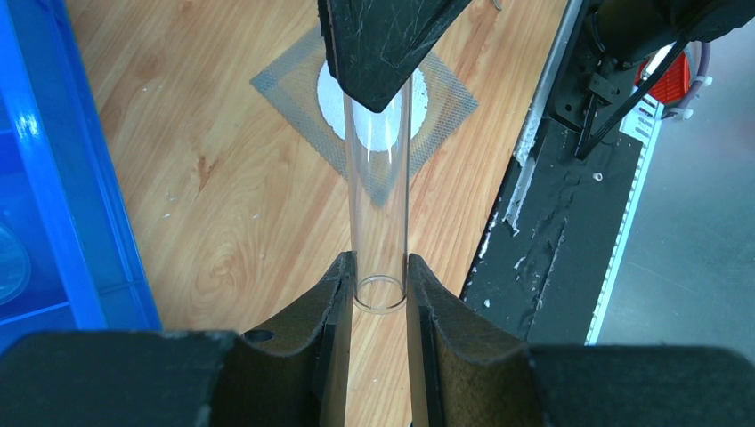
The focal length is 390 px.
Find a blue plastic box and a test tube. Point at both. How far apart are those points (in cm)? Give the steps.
Blue plastic box: pixel (64, 220), depth ≈ 15.6 cm
Test tube: pixel (376, 129), depth ≈ 11.6 cm
Difference in the image plane ≈ 13.2 cm
Depth difference = 15.6 - 11.6 = 4.0 cm
Total distance = √(difference in the image plane² + depth difference²) = √(13.2² + 4.0²) = 13.8 cm
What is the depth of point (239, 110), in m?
0.260
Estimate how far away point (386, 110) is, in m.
0.113
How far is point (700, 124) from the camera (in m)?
0.372
